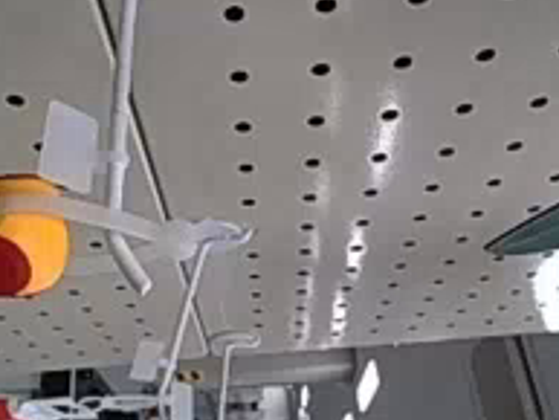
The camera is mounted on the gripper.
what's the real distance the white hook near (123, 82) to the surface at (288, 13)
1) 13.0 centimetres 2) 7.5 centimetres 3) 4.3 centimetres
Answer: 2
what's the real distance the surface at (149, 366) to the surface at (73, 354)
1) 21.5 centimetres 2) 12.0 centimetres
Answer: 1
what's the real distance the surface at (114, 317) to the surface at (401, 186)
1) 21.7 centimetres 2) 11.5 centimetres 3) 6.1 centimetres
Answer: 1
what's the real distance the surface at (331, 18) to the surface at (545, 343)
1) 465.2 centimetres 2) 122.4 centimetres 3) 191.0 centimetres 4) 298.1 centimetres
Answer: 4
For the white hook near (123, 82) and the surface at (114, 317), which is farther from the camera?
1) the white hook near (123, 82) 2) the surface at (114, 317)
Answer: 2
